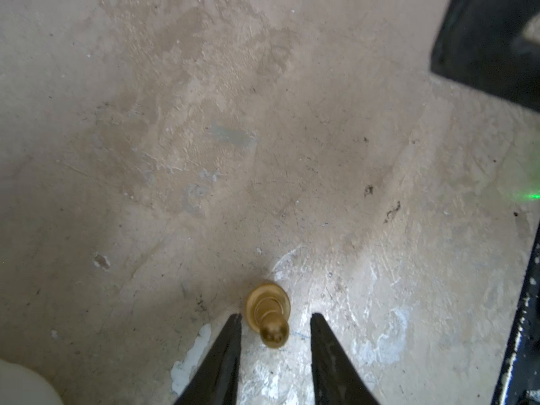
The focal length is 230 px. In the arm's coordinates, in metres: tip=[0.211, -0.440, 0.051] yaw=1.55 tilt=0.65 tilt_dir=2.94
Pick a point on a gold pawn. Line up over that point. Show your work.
Gold pawn: pixel (268, 306)
Going straight down, the gripper lands at: (278, 327)
Offset right in the image: about -0.002 m
Offset up in the image: about 0.004 m
Image right, in the arm's axes = (cos(yaw), sin(yaw)) = (cos(1.55), sin(1.55)) = (0.021, 1.000)
Image up, in the arm's axes = (-sin(yaw), cos(yaw)) = (-1.000, 0.021)
Move = offset right * image right + offset up * image up = -0.002 * (0.021, 1.000) + 0.004 * (-1.000, 0.021) = (-0.004, -0.002) m
Goal = tip + move = (0.211, -0.440) + (-0.004, -0.002) = (0.207, -0.442) m
Distance to move = sqrt((-0.004)^2 + (-0.002)^2) = 0.004 m
Lined up to begin with (within 0.02 m)? 0.004 < 0.02, so yes
